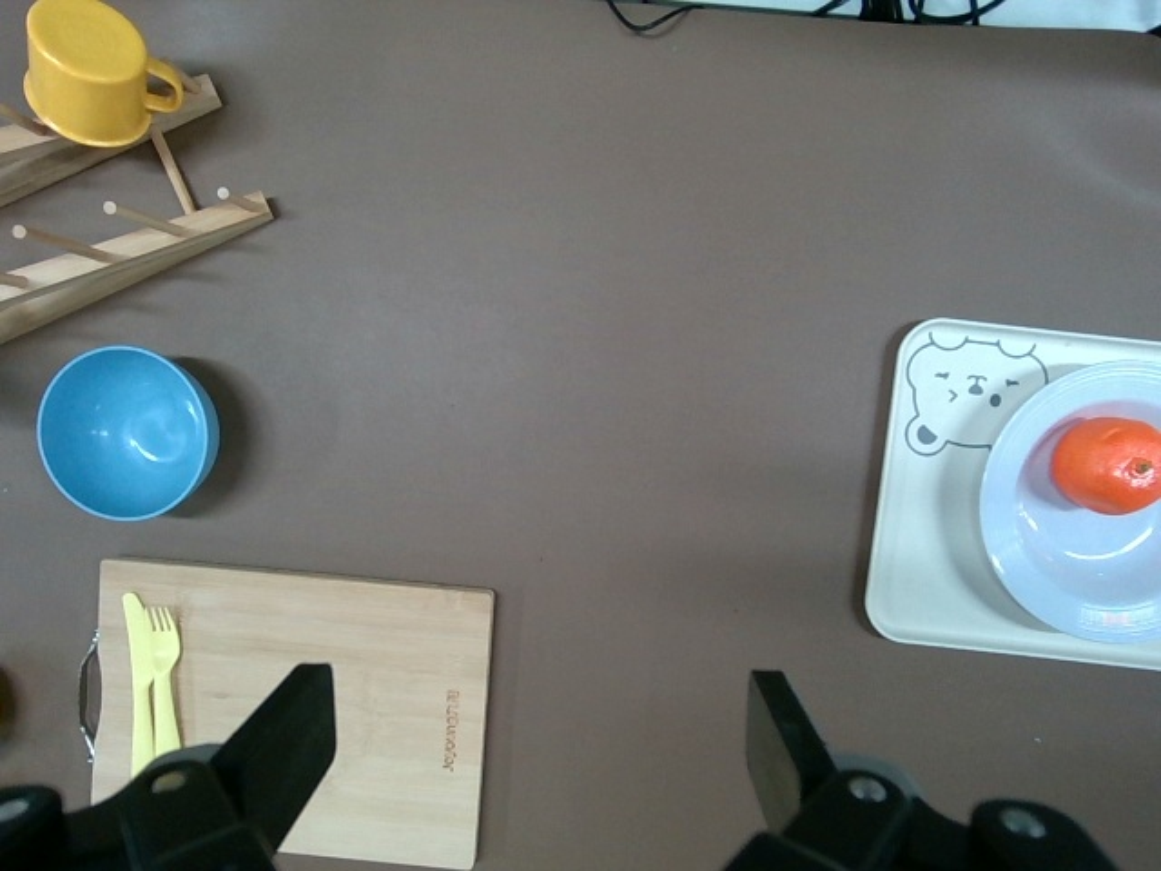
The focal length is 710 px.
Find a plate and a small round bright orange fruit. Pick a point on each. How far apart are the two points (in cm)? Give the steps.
Plate: at (1082, 570), depth ≈ 57.8 cm
Small round bright orange fruit: at (1107, 461), depth ≈ 52.0 cm
Offset in the image plane ≈ 9.4 cm
Depth offset = 57.8 − 52.0 = 5.8 cm
Total distance = √(offset in the image plane² + depth offset²) = √(9.4² + 5.8²) = 11.0 cm
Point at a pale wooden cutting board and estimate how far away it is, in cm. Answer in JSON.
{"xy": [405, 645], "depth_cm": 58.2}
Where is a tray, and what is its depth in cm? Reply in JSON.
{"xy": [936, 594], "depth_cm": 58.0}
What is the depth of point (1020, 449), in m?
0.56
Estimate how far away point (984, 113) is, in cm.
56.7
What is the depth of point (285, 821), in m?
0.13
